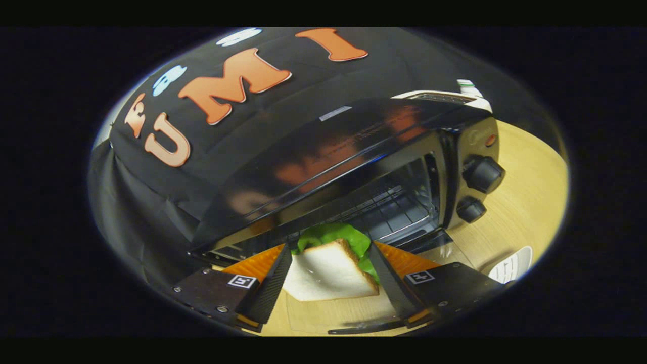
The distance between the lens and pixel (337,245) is 5.6 inches.
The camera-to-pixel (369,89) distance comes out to 18.7 inches.
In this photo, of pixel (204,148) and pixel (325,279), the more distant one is pixel (204,148).
